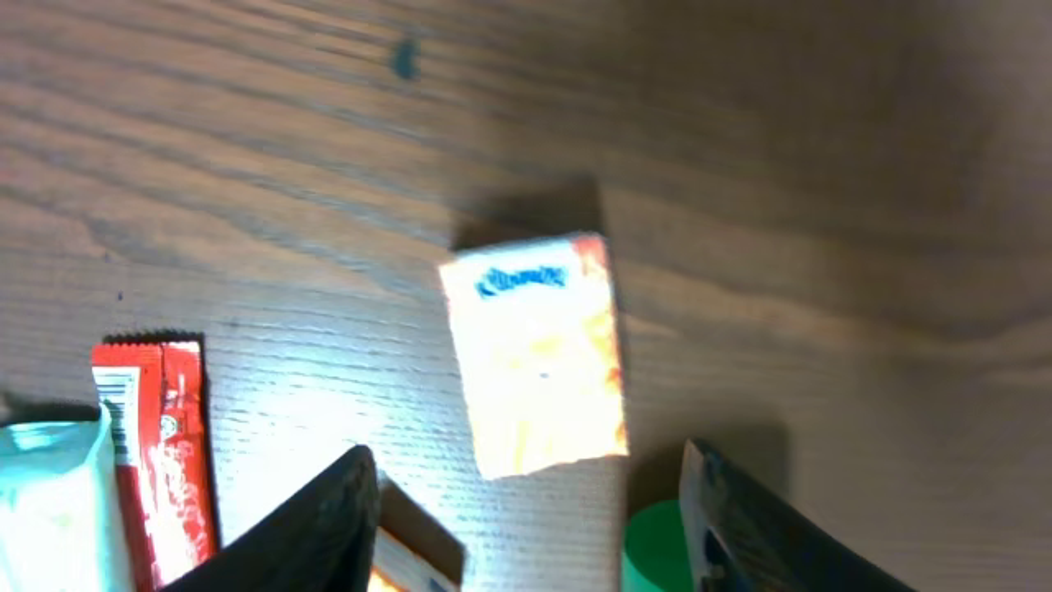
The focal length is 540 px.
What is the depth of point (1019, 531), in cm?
23.8
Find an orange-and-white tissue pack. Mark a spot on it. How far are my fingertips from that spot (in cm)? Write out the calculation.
Where the fingertips would meet: pixel (520, 489), depth ~ 9.5 cm
Orange-and-white tissue pack: pixel (531, 286), depth ~ 16.5 cm
Ahead = object depth - fingertip depth = 16.5 - 9.5 = 7.0 cm
Right of the fingertips ~ 0.3 cm
Down from the fingertips ~ -3.7 cm
Straight-line distance = sqrt(ahead**2 + right**2 + down**2) = sqrt(7.0**2 + 0.3**2 + (-3.7)**2) = 7.9 cm
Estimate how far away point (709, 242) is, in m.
0.200
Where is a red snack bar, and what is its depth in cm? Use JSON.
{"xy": [148, 375], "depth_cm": 17.6}
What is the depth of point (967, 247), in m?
0.214
